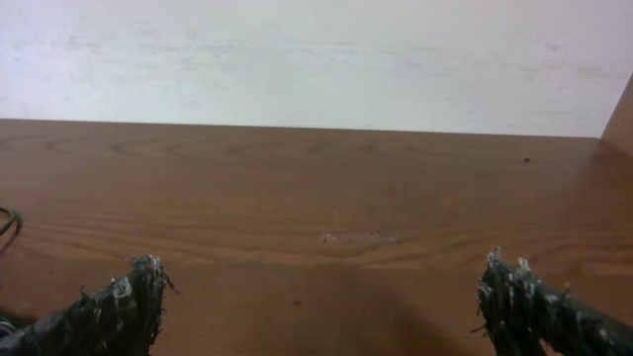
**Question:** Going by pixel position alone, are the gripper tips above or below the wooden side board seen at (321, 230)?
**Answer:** below

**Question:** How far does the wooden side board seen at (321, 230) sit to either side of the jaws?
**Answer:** 0.3 in to the right

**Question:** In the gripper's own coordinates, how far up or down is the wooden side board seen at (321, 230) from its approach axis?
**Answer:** 5.4 in down

